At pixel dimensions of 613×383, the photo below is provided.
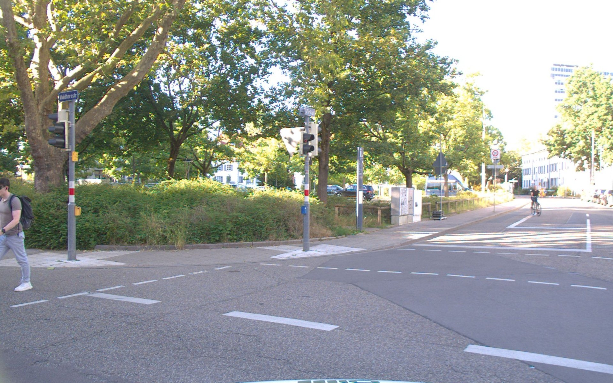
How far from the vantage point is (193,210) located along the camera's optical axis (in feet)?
46.3

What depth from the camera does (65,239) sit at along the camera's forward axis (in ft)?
41.3

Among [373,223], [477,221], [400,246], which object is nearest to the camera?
[400,246]

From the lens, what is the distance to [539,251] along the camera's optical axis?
42.5ft

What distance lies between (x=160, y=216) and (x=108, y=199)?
4.93 feet

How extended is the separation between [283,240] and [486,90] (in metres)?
29.3

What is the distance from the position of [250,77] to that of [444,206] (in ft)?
42.5

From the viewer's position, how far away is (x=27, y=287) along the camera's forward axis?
26.5ft

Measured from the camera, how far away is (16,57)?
12009mm

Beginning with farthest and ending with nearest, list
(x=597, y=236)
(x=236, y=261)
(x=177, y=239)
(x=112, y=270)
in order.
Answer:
(x=597, y=236)
(x=177, y=239)
(x=236, y=261)
(x=112, y=270)

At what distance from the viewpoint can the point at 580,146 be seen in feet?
252

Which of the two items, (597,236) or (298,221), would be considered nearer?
(298,221)

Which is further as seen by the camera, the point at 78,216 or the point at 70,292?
the point at 78,216

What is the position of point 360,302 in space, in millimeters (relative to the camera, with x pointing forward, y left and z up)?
(7166, -683, -1514)

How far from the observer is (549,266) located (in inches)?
412

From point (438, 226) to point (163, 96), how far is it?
16396mm

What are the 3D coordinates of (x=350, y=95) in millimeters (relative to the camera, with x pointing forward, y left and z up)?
(19822, -1491, 3397)

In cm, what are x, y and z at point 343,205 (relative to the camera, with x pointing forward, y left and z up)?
(2085, -128, -67)

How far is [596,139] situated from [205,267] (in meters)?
80.0

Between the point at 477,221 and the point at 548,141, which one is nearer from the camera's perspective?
the point at 477,221

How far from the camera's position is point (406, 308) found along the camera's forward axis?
22.1 feet

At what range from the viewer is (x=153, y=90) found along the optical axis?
26.2 metres

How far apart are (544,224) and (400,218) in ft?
21.6
